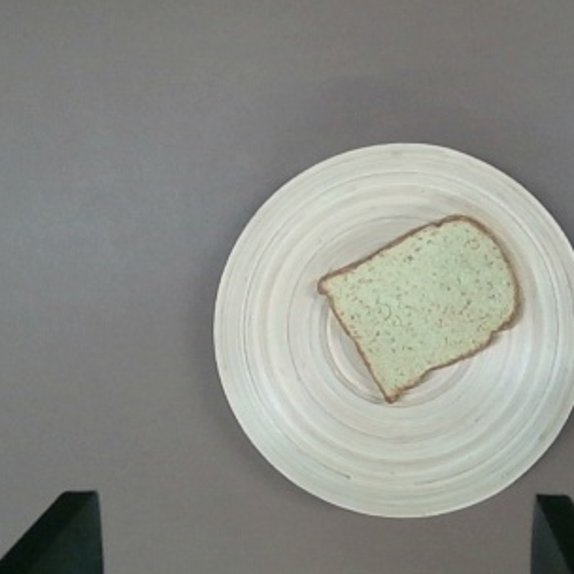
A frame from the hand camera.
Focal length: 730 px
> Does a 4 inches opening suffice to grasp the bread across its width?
No.
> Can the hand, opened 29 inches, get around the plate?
Yes.
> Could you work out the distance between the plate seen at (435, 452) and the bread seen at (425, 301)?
Roughly 4.9 inches.
